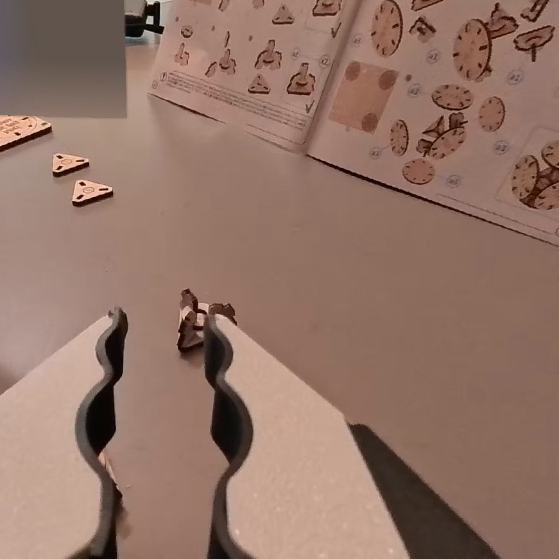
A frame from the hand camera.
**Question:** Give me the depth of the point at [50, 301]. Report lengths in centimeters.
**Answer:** around 25.8 cm

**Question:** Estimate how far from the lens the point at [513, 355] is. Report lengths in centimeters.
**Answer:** around 26.8 cm

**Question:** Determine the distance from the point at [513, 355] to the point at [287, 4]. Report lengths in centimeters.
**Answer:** around 29.1 cm

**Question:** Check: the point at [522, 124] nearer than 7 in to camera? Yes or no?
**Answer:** no

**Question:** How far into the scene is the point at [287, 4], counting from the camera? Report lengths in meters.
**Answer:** around 0.414 m

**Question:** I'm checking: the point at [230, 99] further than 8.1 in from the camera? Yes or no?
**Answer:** yes

